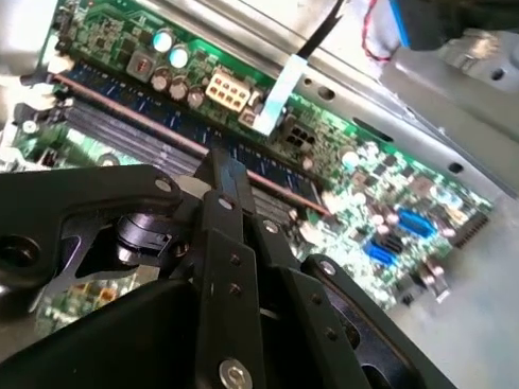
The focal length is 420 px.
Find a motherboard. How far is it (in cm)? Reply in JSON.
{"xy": [155, 95], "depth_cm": 19.7}
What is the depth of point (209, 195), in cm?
12.3
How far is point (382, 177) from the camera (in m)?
0.22
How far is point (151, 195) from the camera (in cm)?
10.6
